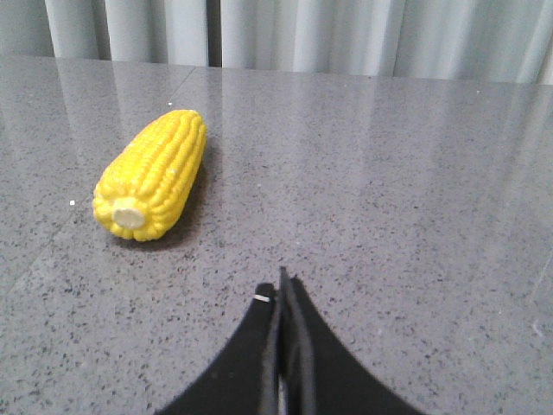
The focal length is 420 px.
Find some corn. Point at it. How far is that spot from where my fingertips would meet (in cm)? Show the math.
Where the fingertips would meet: pixel (284, 314), depth ~ 11.7 cm
Corn: pixel (143, 189), depth ~ 23.5 cm
Forward = object depth - fingertip depth = 23.5 - 11.7 = 11.8 cm
Right of the fingertips ~ -7.5 cm
Down from the fingertips ~ -3.6 cm
Total distance = sqrt(forward**2 + right**2 + down**2) = sqrt(11.8**2 + (-7.5)**2 + (-3.6)**2) = 14.4 cm
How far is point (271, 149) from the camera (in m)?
0.399
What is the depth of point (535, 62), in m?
0.676
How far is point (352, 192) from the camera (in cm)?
32.9
